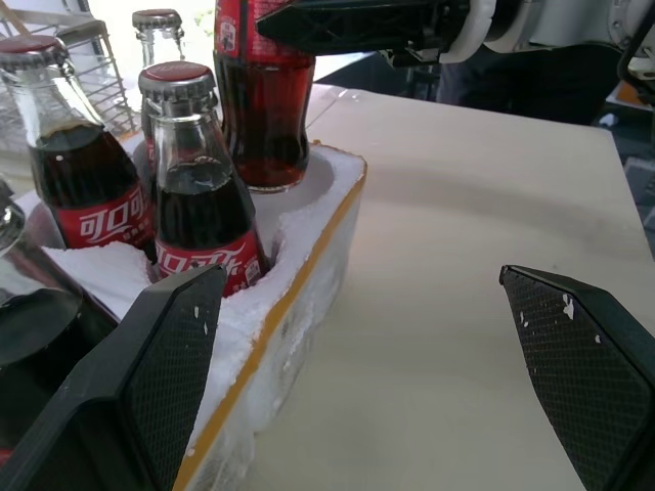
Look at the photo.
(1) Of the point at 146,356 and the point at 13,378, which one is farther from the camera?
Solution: Looks like the point at 13,378.
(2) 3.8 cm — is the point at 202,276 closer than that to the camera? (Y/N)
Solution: N.
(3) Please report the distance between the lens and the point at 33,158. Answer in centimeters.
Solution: Roughly 19.1 cm.
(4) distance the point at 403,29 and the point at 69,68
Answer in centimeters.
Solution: That's roughly 15.3 cm.
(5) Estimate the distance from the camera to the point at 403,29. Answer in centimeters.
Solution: 18.3 cm or so.
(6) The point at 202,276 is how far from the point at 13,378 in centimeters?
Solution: 6.7 cm or so.
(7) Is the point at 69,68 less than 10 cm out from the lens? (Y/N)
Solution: N.
